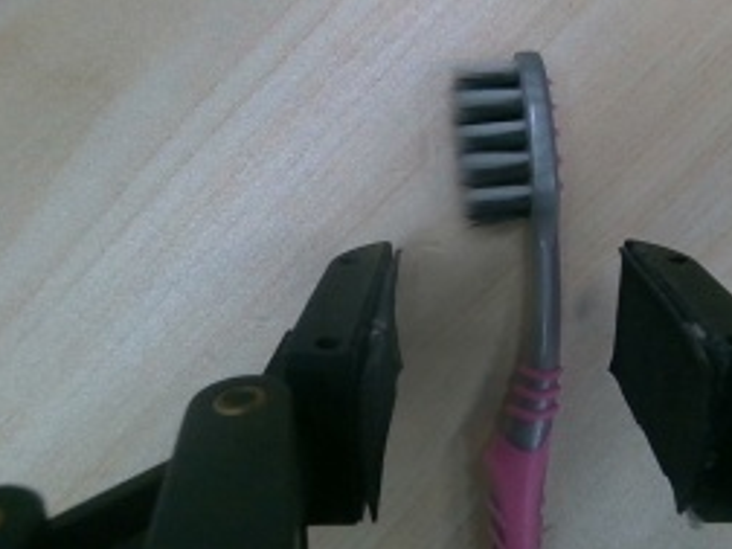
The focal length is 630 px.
Which one is more in the foreground, the point at (230, 259) or the point at (228, 419)? Tell me briefly. The point at (228, 419).
Where along the depth axis is the point at (652, 143), counting from the camera in mm? Tell me briefly. Looks like 117 millimetres.
Quick one: depth of the toothbrush at (538, 326) in mm? Tell me briefly. Approximately 116 millimetres.
Tell me the distance from the camera to the point at (59, 1). Use mm. Tell me briefly. Somewhere near 119 millimetres.
